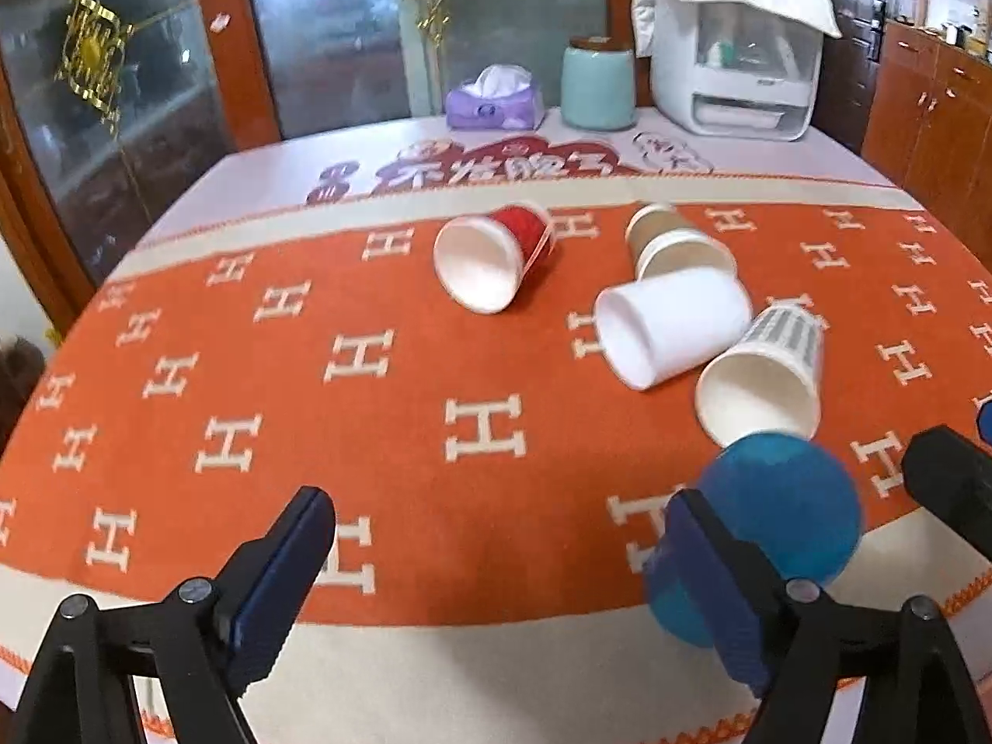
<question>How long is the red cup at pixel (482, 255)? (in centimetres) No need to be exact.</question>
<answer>9 centimetres</answer>
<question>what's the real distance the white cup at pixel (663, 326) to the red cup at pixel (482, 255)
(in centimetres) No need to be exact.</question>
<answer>14 centimetres</answer>
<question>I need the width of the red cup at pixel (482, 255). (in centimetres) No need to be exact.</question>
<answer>7 centimetres</answer>
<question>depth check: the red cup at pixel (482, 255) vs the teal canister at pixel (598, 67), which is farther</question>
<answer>the teal canister</answer>
